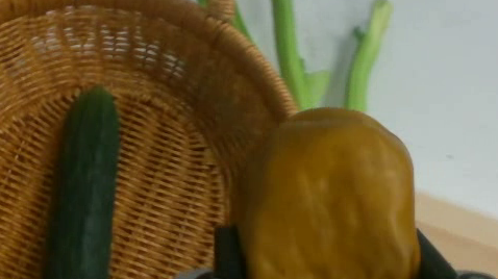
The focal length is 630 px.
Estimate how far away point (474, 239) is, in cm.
42.1
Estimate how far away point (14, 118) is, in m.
0.412
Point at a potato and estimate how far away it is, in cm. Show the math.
Location: (329, 228)
Edge pixels: (241, 240), (414, 227)
Size in pixels = √((414 - 241)² + (240 - 227)²) = 173 px
Actual size ≈ 4.2 cm
Depth = focal length × actual size / size in pixels = 630 × 4.2 / 173 = 15.3 cm
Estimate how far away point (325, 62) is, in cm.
46.7
